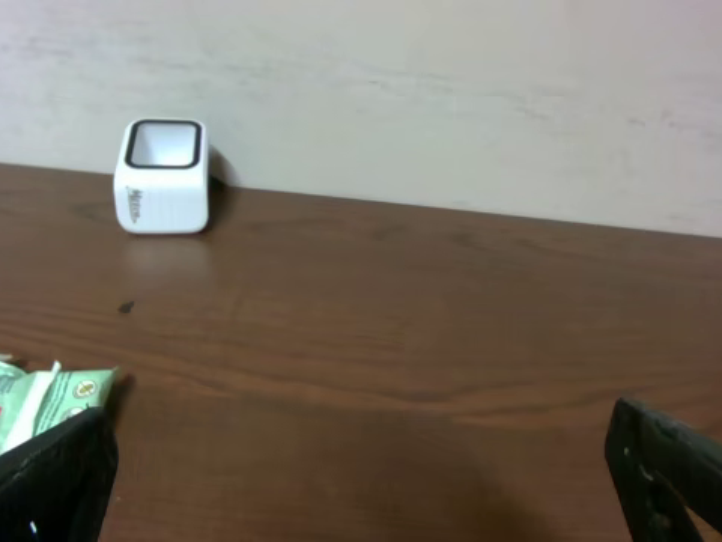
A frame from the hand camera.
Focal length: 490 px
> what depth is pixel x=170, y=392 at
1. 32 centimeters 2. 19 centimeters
1
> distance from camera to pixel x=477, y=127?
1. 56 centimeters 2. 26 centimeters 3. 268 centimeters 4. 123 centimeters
1
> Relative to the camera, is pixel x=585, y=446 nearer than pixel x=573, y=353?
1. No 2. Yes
2
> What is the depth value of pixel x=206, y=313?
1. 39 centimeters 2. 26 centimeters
1
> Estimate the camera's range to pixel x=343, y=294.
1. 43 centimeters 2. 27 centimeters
1
